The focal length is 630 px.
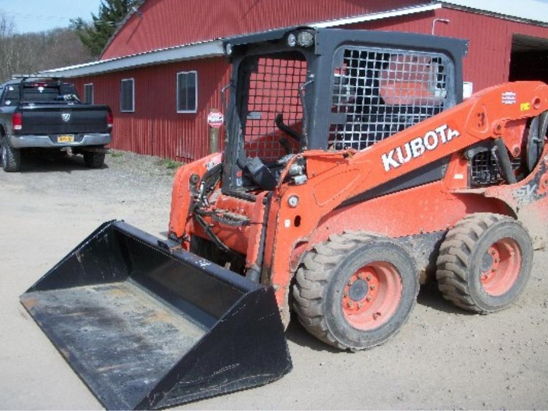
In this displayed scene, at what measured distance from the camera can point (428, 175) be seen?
5.10m

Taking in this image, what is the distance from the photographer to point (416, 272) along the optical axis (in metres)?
4.70

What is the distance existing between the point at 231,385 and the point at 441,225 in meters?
2.41

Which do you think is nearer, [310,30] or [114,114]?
[310,30]

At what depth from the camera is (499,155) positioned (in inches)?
213

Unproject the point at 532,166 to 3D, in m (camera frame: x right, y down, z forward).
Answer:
(2.31, -0.35, 5.64)

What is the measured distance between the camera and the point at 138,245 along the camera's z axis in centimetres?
531

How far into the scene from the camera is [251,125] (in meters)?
5.45

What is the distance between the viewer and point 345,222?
471 centimetres

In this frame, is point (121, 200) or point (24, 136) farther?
point (24, 136)

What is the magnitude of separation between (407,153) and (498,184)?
54.2 inches

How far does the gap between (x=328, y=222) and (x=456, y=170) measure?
134 centimetres

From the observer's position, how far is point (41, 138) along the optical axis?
13.6m

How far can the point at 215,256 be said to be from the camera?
5.32 m

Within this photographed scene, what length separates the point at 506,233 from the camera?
5267mm

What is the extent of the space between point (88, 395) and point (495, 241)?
337 centimetres

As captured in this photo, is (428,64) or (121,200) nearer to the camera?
(428,64)

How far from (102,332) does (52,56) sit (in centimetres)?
6621

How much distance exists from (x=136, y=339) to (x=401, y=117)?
8.72ft

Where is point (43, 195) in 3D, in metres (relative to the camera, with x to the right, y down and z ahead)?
(-4.13, -0.18, 11.27)

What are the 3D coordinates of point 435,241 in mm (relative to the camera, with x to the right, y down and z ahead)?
(1349, 300, 5252)

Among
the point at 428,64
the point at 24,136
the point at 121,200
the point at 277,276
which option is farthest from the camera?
the point at 24,136

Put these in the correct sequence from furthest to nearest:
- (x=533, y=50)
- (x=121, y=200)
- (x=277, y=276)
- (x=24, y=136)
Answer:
(x=533, y=50) > (x=24, y=136) > (x=121, y=200) > (x=277, y=276)
